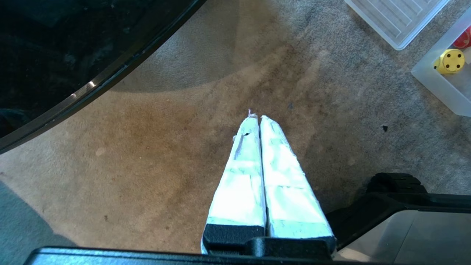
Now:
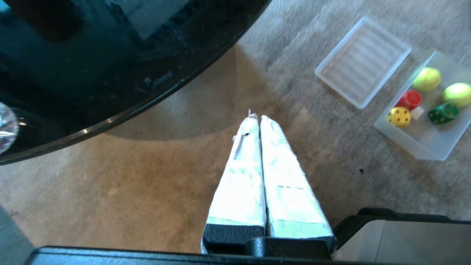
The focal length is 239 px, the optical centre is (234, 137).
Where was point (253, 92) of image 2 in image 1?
[260, 27]
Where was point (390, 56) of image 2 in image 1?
out of view
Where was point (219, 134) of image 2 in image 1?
[217, 84]
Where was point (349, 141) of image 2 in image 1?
[376, 92]
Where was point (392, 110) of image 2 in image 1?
[443, 53]
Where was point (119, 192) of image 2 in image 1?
[108, 151]
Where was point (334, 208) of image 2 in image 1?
[347, 170]
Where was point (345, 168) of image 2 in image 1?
[366, 124]
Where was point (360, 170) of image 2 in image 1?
[384, 127]
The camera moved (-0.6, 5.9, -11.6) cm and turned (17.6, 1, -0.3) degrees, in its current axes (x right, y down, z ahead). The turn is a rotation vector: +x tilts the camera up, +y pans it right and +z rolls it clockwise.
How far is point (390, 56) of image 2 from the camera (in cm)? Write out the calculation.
Same point in image 1: out of view, so can't triangulate
Depth: about 74.7 cm
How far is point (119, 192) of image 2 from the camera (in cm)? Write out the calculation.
Same point in image 1: (108, 151)
Lens distortion: small
With the camera's turn undone = (108, 151) rotated by (-17.6, -1, 0.3) degrees = (93, 228)
Shift in y = 228 - 192 = 36 px
Pixels from centre = 228 - 137 = 91 px
Depth = (focal length * move down - pixels from centre * move ahead) / shift = (239 * 5.9 - 91 * (-11.6)) / 36 = (1410.1 - (-1055.6)) / 36 = 2465.7 / 36 = 68.5 cm
